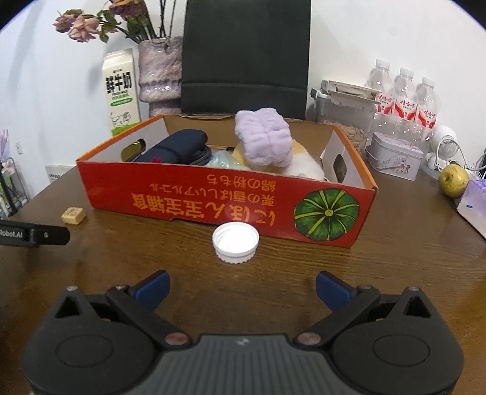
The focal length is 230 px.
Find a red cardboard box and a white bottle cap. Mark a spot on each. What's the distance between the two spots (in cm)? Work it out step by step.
Red cardboard box: pixel (188, 200), depth ≈ 21.1 cm
White bottle cap: pixel (235, 242), depth ≈ 19.5 cm
Gap in the image plane ≈ 5.9 cm
Depth gap = 21.1 − 19.5 = 1.6 cm
Straight-line distance = √(gap in the image plane² + depth gap²) = √(5.9² + 1.6²) = 6.1 cm
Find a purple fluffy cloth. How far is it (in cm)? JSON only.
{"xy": [263, 141], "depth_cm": 22.6}
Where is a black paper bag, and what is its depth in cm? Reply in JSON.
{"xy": [244, 58], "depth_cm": 33.8}
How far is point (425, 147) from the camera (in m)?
0.382
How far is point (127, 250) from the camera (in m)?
0.201
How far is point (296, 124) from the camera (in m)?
0.352
